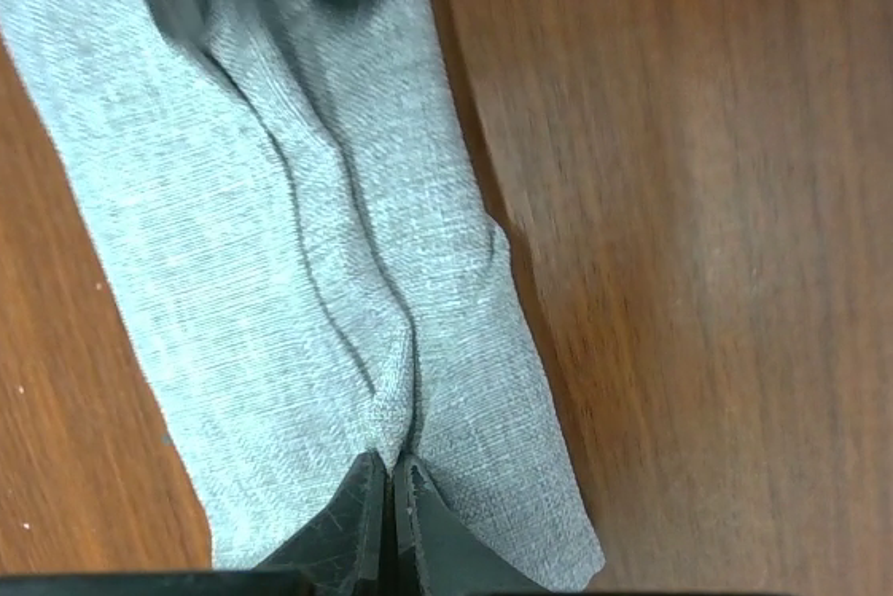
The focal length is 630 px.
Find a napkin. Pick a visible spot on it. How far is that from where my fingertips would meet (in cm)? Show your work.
Where the fingertips would meet: pixel (390, 467), depth ≈ 14.9 cm
Napkin: pixel (271, 239), depth ≈ 13.9 cm
Forward = object depth - fingertip depth = 13.9 - 14.9 = -1.0 cm
Right of the fingertips ≈ -2.6 cm
Down from the fingertips ≈ -5.2 cm
Total distance = √(forward² + right² + down²) = √((-1.0)² + (-2.6)² + (-5.2)²) = 5.9 cm
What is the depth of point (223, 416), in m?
0.154
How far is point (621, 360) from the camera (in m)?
0.138
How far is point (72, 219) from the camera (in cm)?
17.2
